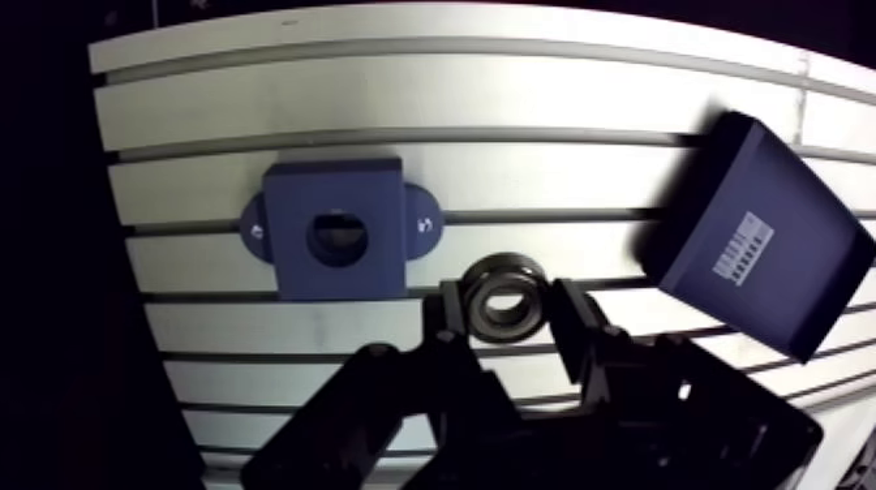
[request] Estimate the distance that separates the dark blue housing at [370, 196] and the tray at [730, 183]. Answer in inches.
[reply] about 8.4 inches
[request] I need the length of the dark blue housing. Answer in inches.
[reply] about 4.7 inches
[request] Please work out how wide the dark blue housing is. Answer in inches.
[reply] about 3.1 inches
